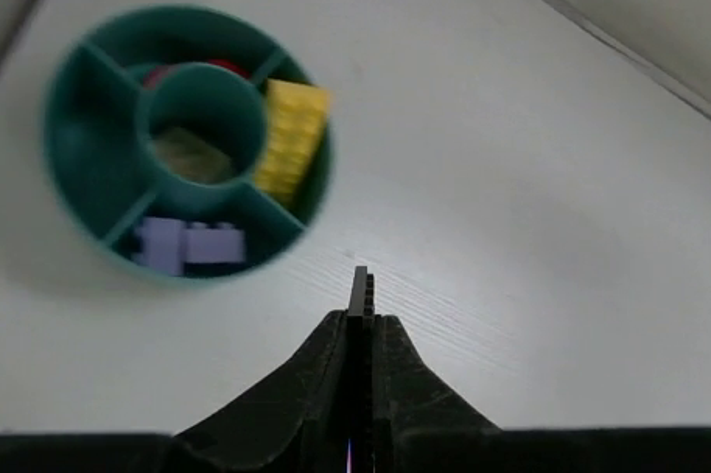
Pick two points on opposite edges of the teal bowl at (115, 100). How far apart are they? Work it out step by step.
Real span ~ 15.0 cm
Edge pixels: (188, 7), (188, 280)
Span in the image = 280 - 7 = 273 px
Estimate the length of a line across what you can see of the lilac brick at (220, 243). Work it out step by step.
Real span ~ 3.3 cm
Edge pixels: (184, 243), (243, 243)
Span in the image = 243 - 184 = 59 px
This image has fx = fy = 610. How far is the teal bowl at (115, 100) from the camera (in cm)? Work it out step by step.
Distance from the camera = focal length * real span / span in the image = 610 * 15.0 / 273 = 33.5 cm
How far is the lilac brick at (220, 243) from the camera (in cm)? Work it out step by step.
Distance from the camera = focal length * real span / span in the image = 610 * 3.3 / 59 = 34.1 cm
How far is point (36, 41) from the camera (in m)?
0.374
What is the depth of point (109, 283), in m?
0.376
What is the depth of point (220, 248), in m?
0.346
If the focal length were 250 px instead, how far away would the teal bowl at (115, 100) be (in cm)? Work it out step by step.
Distance from the camera = focal length * real span / span in the image = 250 * 15.0 / 273 = 13.7 cm
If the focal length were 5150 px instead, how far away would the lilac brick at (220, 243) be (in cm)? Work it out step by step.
Distance from the camera = focal length * real span / span in the image = 5150 * 3.3 / 59 = 288.1 cm
